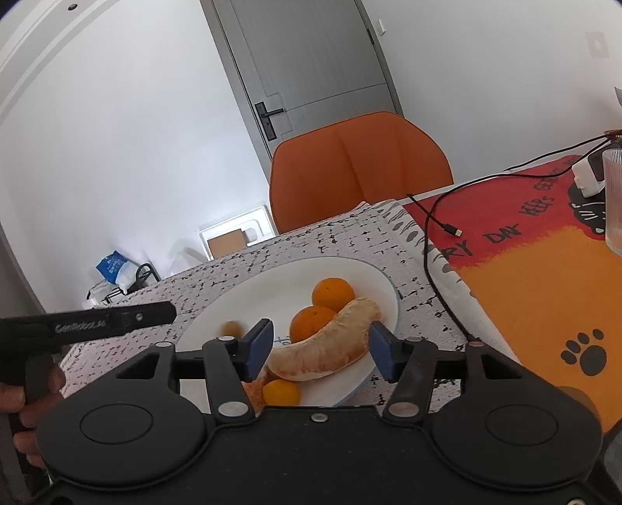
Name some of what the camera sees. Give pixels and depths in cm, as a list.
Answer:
- curved peeled pomelo segment (331, 350): 19.0 cm
- round white ceramic plate (373, 279): 24.4 cm

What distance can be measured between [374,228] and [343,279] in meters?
0.168

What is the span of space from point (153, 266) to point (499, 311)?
6.932 feet

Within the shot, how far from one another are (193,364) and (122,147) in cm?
201.4

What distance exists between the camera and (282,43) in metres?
1.319

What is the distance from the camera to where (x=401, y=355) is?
8.9 centimetres

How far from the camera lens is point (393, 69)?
4.444 feet

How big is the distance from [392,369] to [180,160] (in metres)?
1.831

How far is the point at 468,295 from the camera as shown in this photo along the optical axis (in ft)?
0.712

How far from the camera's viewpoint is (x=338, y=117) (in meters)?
1.529

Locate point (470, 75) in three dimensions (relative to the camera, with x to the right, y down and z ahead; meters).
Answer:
(0.515, -0.618, 0.750)

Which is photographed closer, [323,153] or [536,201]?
[536,201]

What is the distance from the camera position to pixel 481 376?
0.065 meters

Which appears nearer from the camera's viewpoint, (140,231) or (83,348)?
(83,348)

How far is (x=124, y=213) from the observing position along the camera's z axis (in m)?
1.667

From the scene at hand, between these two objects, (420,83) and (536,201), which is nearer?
(536,201)

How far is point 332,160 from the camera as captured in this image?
74.1 centimetres

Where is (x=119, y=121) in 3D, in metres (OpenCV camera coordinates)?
(-1.295, -0.876, 1.402)
